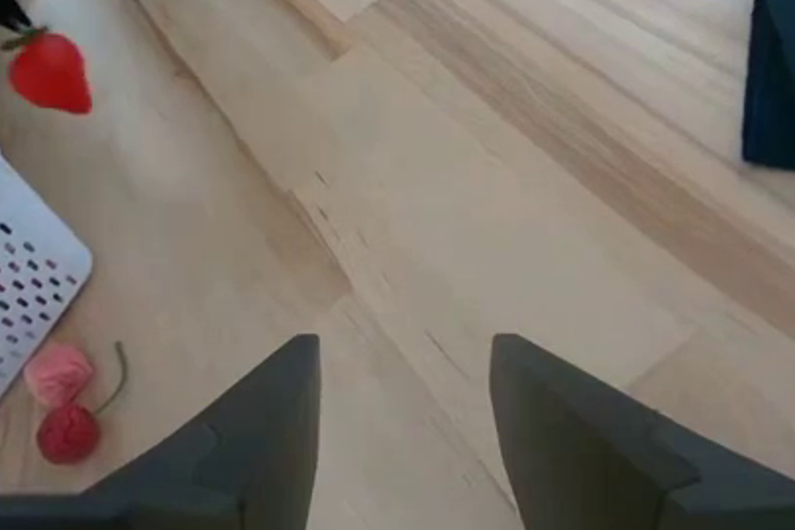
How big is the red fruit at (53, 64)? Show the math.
True size ≈ 3.6 cm
Endpoints: (46, 107), (59, 36)
Apparent size = √((59 - 46)² + (107 - 36)²) = 72 px
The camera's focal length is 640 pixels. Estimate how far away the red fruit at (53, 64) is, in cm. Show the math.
Distance = focal length × true size / apparent size = 640 × 3.6 / 72 = 32.0 cm
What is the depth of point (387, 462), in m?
0.24
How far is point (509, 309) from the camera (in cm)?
26.5
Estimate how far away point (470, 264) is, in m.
0.28
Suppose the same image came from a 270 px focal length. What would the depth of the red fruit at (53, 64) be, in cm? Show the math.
Distance = focal length × true size / apparent size = 270 × 3.6 / 72 = 13.5 cm
